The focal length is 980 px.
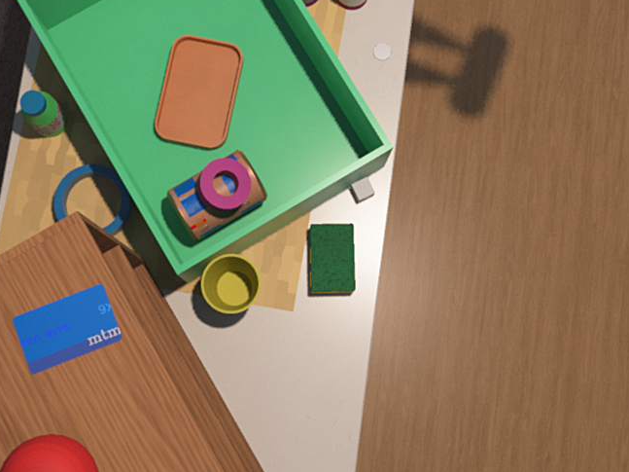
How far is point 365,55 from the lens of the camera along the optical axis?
1.314 m

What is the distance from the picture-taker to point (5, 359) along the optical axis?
0.865 metres

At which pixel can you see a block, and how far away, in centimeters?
(363,190), 126.6 centimeters

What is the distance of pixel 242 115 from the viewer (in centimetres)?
129.6

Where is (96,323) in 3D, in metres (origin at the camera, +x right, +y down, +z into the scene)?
(-0.195, 0.078, 0.870)

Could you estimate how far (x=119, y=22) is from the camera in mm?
1309

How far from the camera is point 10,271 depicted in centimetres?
87.6

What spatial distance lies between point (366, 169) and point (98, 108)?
0.370 metres

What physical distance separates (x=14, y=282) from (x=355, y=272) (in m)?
0.492

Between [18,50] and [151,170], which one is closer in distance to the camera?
[151,170]

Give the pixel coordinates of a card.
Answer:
(67,328)

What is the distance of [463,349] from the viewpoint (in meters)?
2.200

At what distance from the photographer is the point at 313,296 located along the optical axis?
1270mm

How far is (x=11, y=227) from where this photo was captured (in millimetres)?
1273

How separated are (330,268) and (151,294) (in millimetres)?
233

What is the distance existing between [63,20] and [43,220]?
272 millimetres

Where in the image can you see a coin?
[382,52]

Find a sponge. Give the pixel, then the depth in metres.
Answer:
(332, 258), 1.247 metres

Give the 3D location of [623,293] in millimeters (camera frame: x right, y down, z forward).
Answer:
(701, 130, 2224)
